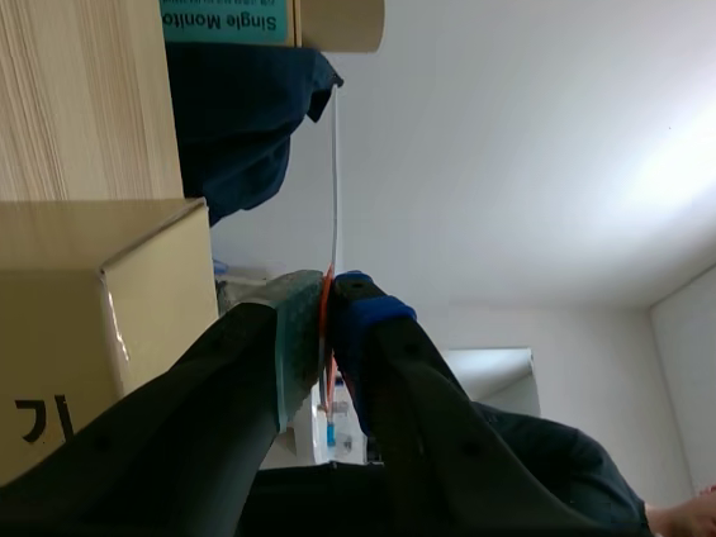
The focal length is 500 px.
Between the surface at (674, 69) and the surface at (668, 466), which is at greater depth?
I'd go with the surface at (668, 466).
Order the surface at (431, 290) and the surface at (559, 205) by distance to the camera: which is closest?
The surface at (559, 205) is closest.
Is it the case that the surface at (712, 437) is closer to the camera than the surface at (17, 361)? Yes or no?
No.
In this picture, how far from the camera is the surface at (435, 274)?
Roughly 2.13 m from the viewpoint.
